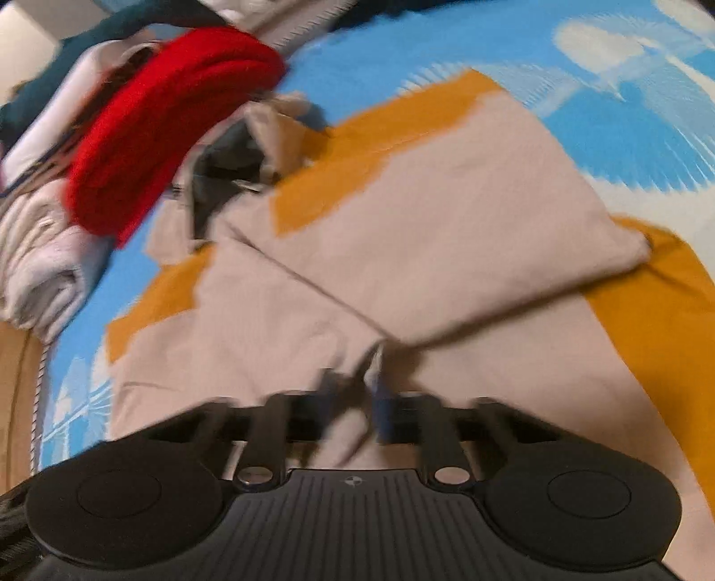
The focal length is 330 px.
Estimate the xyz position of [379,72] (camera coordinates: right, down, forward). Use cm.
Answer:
(3.5, -34.0, 41.7)

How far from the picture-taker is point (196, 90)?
498 millimetres

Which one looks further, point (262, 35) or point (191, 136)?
point (262, 35)

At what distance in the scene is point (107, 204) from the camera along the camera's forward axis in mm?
604

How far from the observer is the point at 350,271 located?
8.47 inches

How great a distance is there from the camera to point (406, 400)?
9.8 cm

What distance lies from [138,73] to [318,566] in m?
0.861

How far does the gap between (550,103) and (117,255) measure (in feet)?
3.031

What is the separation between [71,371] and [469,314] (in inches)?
35.09

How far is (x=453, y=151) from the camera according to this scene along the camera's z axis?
0.220m

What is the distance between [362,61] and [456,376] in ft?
1.772

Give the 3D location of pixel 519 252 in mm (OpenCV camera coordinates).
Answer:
(91, -26, 169)

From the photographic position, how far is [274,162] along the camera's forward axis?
1.078 feet

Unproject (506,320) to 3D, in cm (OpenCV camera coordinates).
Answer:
(8.6, 1.2, 17.8)

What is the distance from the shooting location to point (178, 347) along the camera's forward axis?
303mm

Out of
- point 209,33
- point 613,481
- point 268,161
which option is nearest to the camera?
point 613,481

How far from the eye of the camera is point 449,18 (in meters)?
0.426

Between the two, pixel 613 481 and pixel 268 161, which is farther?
pixel 268 161

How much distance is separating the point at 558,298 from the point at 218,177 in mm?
399

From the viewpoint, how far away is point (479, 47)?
0.337 m

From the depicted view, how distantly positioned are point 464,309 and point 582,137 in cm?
19.4

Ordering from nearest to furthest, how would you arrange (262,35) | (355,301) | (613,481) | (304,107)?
(613,481) < (355,301) < (304,107) < (262,35)

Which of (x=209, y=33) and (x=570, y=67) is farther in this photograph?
(x=209, y=33)
